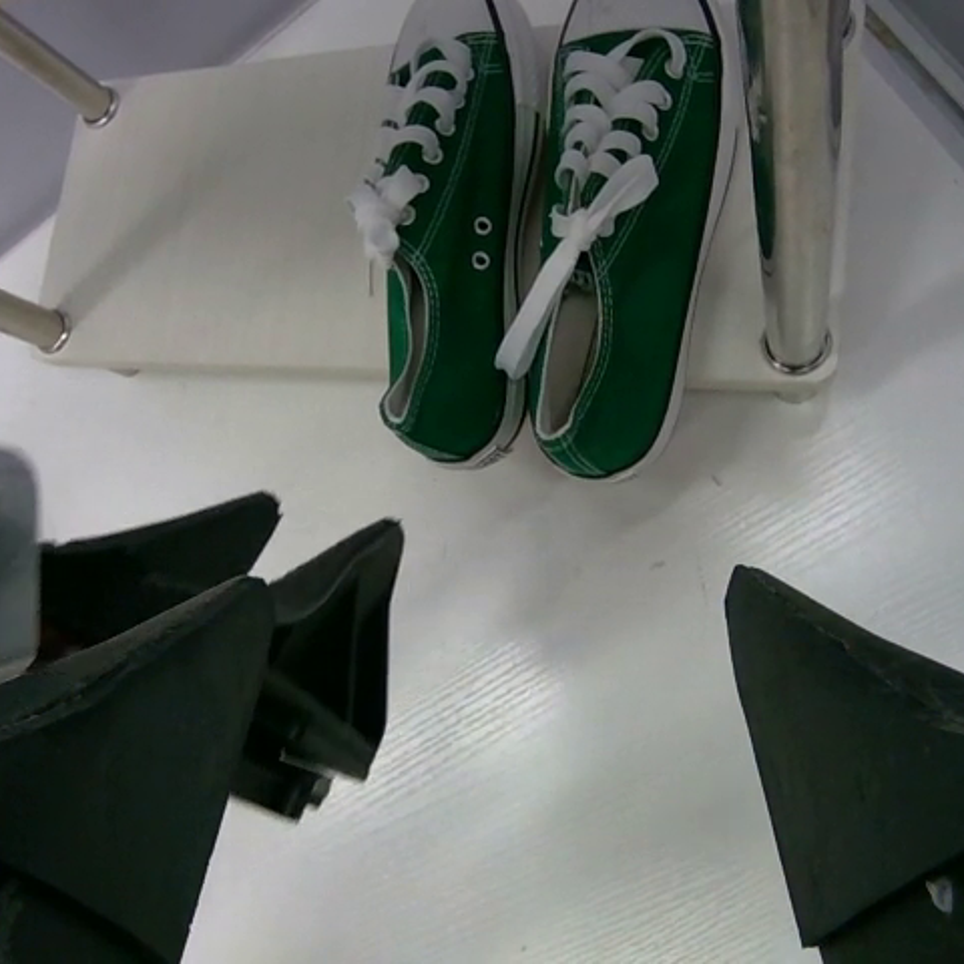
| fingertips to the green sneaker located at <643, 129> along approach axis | 266 mm |
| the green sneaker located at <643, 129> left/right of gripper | right |
